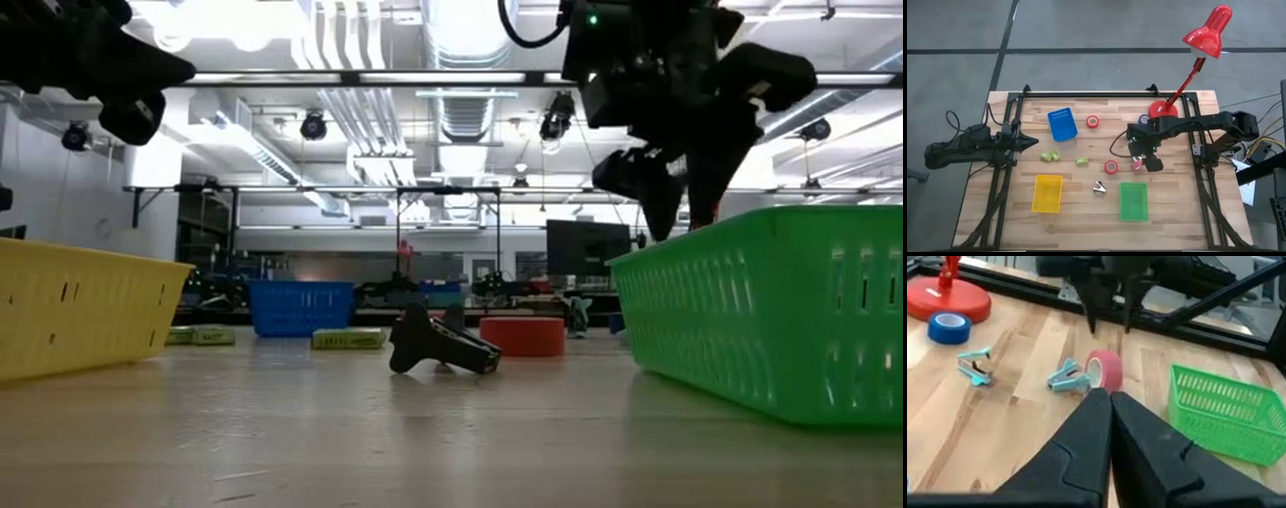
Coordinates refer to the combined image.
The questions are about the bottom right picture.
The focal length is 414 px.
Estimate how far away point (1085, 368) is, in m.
0.618
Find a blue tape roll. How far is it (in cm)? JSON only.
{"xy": [950, 329], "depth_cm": 61.3}
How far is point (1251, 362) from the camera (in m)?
0.828
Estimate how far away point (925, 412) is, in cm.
47.1
